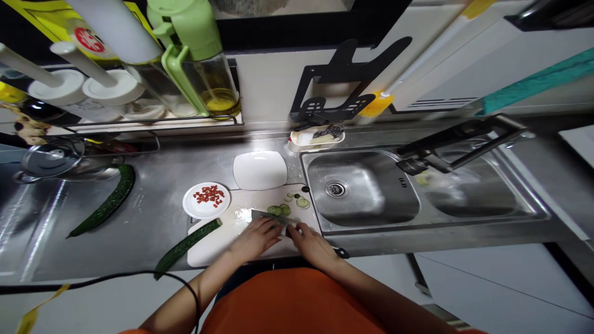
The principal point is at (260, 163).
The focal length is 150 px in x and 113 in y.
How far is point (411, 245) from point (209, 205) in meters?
0.639

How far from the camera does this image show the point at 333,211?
650 mm

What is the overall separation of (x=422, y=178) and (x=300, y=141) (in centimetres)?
66.9

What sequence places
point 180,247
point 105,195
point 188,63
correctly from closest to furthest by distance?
point 188,63 → point 180,247 → point 105,195

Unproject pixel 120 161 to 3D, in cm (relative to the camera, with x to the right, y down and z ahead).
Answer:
(-51.7, -1.2, 54.2)

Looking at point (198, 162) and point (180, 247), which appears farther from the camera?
point (198, 162)

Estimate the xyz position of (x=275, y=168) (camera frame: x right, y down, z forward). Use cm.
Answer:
(4.7, 2.2, 49.9)

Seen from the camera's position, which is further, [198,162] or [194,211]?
[198,162]

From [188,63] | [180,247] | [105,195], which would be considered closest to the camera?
[188,63]

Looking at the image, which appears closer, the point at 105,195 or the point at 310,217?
the point at 310,217

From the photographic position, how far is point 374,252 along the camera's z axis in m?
0.442

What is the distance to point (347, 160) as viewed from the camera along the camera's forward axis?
0.712m

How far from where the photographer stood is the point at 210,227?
0.418 metres

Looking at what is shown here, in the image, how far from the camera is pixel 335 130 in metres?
0.486

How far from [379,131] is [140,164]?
3.037ft

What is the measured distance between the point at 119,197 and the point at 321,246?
2.040ft

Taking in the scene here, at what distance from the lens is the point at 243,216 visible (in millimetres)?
455

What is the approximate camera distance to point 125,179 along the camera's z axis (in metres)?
0.502

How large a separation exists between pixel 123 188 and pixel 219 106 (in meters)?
0.499

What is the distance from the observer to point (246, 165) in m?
0.508

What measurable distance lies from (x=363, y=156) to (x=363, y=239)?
438mm

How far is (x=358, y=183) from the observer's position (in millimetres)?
695

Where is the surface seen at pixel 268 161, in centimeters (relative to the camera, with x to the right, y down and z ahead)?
(2.7, -1.3, 50.7)
